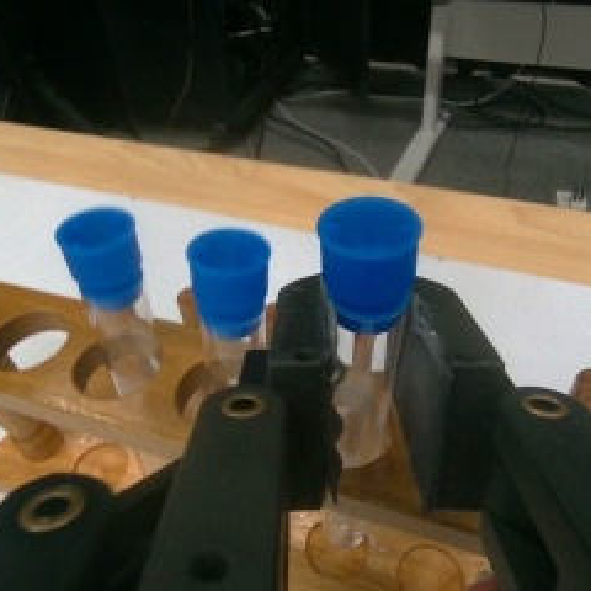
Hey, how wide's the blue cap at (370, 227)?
1.2 cm
